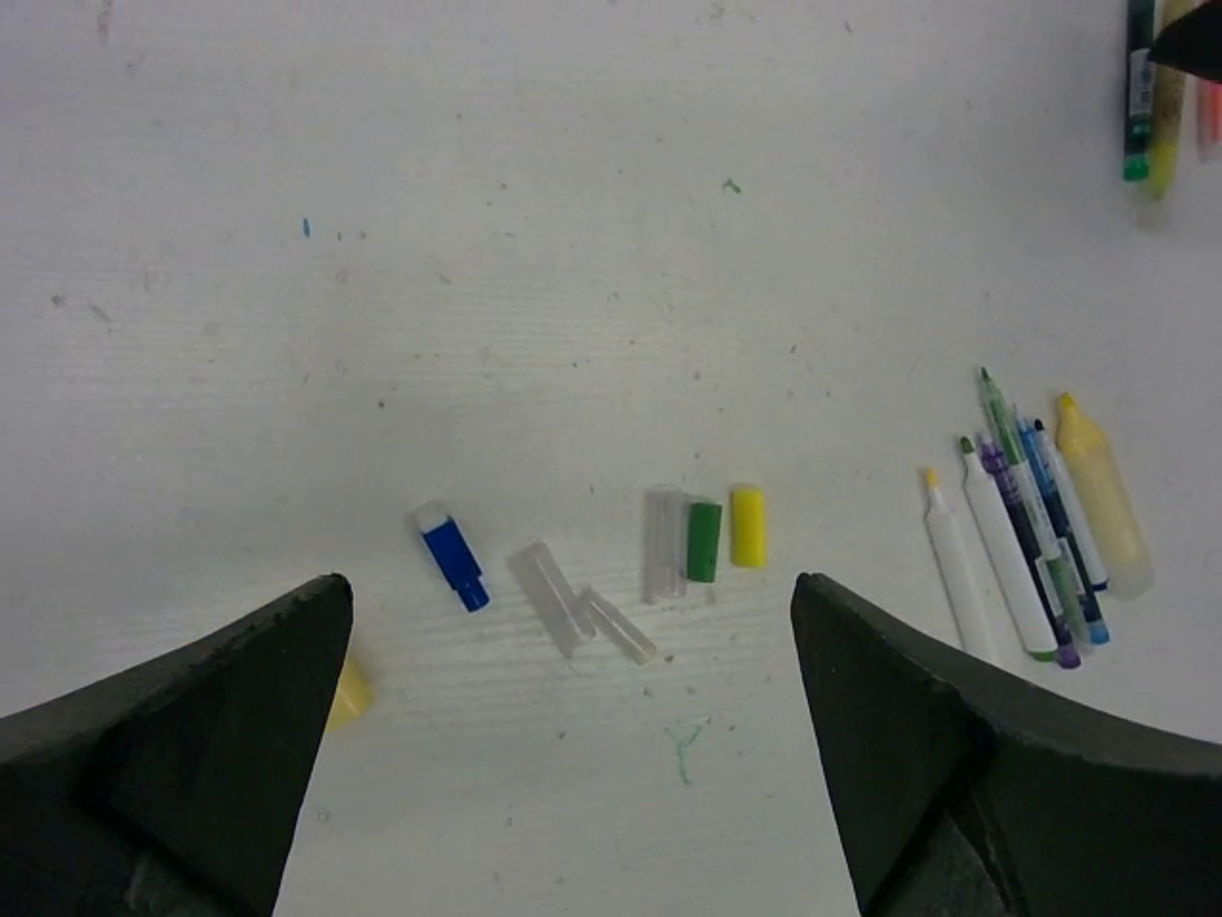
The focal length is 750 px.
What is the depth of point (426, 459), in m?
0.263
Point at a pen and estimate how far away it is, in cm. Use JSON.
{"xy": [990, 453], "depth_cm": 33.0}
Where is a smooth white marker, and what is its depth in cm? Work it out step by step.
Position in the image: (982, 491)
Edge pixels: (960, 438), (1045, 659)
Size in pixels = √((1045 − 960)² + (659 − 438)²) = 237 px
Actual size ≈ 11.1 cm
Depth = focal length × actual size / size in pixels = 750 × 11.1 / 237 = 35.1 cm
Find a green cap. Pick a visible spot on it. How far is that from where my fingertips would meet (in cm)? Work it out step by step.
Where the fingertips would meet: at (581, 587), depth ≈ 14.8 cm
Green cap: at (707, 514), depth ≈ 29.0 cm
Ahead = object depth − fingertip depth = 29.0 − 14.8 = 14.2 cm
Right of the fingertips ≈ 4.1 cm
Down from the fingertips ≈ -0.5 cm
Distance = √(ahead² + right² + down²) = √(14.2² + 4.1² + (-0.5)²) = 14.8 cm
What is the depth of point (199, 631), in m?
0.244
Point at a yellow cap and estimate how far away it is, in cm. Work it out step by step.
Position in the image: (749, 511)
Edge pixels: (749, 486), (749, 566)
Size in pixels = 566 − 486 = 80 px
Actual size ≈ 3.2 cm
Depth = focal length × actual size / size in pixels = 750 × 3.2 / 80 = 30.0 cm
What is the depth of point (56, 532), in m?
0.231
